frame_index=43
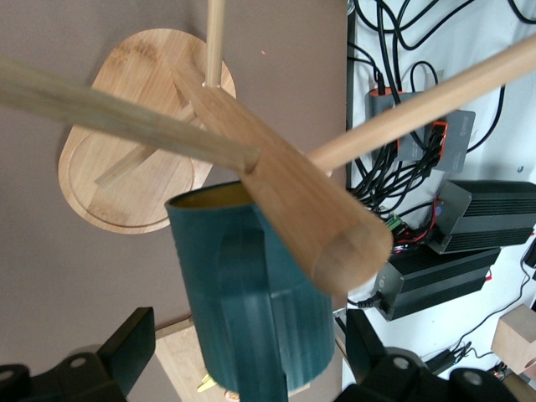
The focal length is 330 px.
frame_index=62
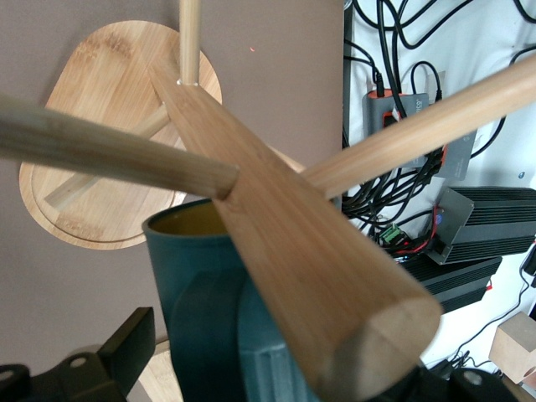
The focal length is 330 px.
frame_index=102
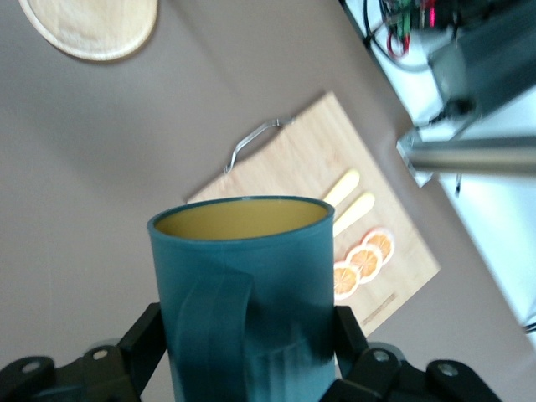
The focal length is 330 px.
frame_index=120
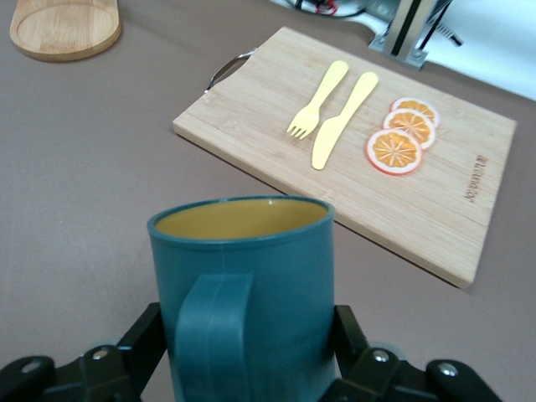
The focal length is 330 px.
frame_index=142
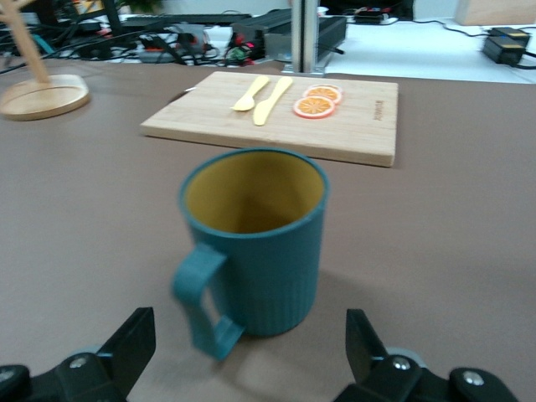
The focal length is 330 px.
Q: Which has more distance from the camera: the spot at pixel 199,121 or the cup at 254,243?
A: the spot at pixel 199,121
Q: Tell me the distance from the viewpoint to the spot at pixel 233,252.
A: roughly 15.8 cm
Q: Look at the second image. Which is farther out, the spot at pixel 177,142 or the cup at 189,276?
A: the spot at pixel 177,142
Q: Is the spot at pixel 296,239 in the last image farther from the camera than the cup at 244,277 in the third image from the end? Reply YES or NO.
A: YES
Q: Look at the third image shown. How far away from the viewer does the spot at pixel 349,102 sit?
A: roughly 45.2 cm
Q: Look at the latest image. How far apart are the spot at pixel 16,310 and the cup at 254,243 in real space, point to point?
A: roughly 20.3 cm
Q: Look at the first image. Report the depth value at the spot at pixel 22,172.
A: roughly 30.2 cm
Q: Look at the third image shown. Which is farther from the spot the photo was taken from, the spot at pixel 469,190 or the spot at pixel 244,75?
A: the spot at pixel 469,190
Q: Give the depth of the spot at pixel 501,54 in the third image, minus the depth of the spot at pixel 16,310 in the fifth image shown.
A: 21.6 cm
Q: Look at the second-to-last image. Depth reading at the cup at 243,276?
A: roughly 11.2 cm
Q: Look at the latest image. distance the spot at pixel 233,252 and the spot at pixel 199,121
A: roughly 32.2 cm
